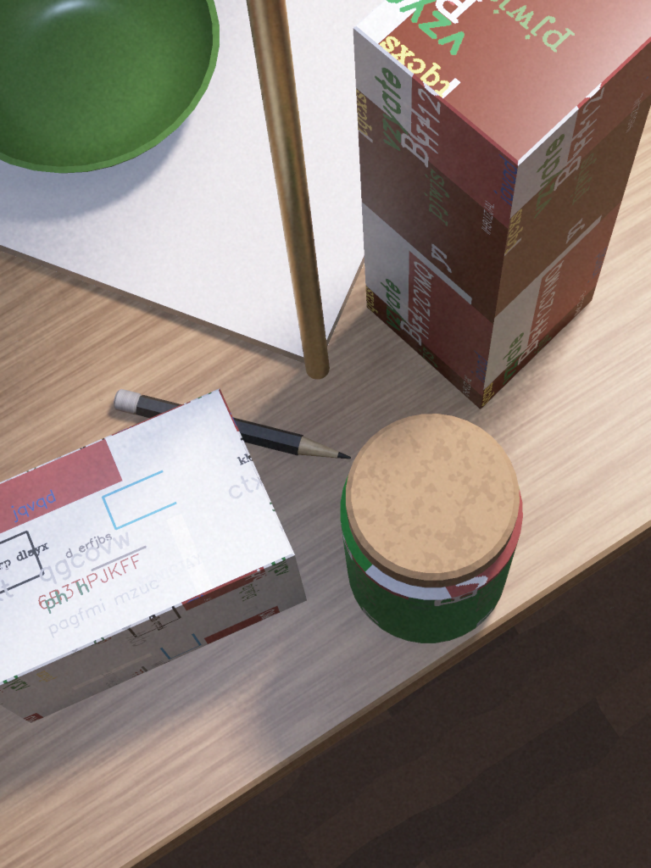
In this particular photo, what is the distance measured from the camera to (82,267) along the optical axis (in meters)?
0.64

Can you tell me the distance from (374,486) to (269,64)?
15.7cm

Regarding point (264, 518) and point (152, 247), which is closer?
point (264, 518)

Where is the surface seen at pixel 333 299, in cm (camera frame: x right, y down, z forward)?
(0.3, -5.6, 63.1)

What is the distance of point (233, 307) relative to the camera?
0.63 metres

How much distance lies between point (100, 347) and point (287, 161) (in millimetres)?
208

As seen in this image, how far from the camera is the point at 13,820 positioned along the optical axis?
575mm

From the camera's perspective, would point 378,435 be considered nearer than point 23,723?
Yes

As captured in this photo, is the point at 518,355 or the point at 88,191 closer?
the point at 518,355

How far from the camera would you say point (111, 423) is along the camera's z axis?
0.62 meters

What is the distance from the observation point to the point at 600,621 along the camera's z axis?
127.4cm

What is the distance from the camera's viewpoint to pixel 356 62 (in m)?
0.46

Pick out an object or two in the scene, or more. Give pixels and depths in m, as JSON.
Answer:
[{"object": "box", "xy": [493, 169], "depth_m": 0.439}]

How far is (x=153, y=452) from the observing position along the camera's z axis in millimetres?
540

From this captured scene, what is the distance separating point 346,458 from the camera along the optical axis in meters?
0.61

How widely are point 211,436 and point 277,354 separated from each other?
0.325 ft

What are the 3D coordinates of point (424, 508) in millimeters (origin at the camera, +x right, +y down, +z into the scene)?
(33, 25, 499)

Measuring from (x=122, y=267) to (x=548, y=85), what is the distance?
0.26 metres
